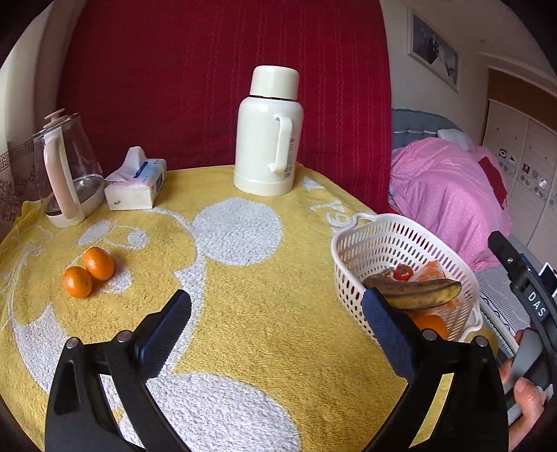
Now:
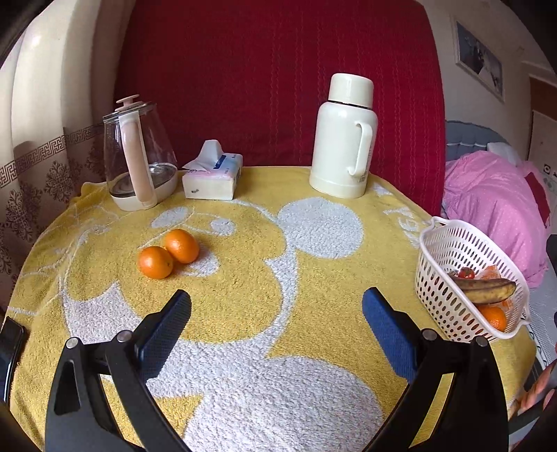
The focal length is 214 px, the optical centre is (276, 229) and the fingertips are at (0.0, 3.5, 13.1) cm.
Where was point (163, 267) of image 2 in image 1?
[83, 286]
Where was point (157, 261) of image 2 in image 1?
[77, 281]
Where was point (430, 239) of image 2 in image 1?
[352, 238]
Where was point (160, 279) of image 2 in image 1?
[83, 298]
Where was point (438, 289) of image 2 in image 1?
[355, 298]
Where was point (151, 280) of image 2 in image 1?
[77, 299]
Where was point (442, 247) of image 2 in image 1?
[371, 243]
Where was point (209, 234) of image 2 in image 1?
[125, 249]
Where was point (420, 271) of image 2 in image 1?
[336, 277]
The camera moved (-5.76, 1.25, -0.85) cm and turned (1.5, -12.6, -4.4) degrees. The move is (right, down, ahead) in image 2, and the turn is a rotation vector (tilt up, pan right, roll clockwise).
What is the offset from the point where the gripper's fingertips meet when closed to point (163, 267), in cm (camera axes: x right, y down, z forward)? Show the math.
In image 1: (83, 286)
Lens distortion: too large to triangulate
Depth ~ 20.9 cm
Right of the camera ~ -12.3 cm
Down from the camera ~ 4.1 cm
From the fingertips = (right, down, depth) - fingertips = (-12.3, 4.1, 20.9) - (0.0, 3.5, 13.1) = (-12.3, 0.6, 7.8) cm
Between the fingers? no
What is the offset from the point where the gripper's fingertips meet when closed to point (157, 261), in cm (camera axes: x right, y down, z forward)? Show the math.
In image 1: (77, 281)
Lens distortion: too large to triangulate
Depth ~ 20.6 cm
Right of the camera ~ -12.9 cm
Down from the camera ~ 3.5 cm
From the fingertips = (right, down, depth) - fingertips = (-12.9, 3.5, 20.6) - (0.0, 3.5, 13.1) = (-12.9, 0.0, 7.5) cm
Between the fingers? no
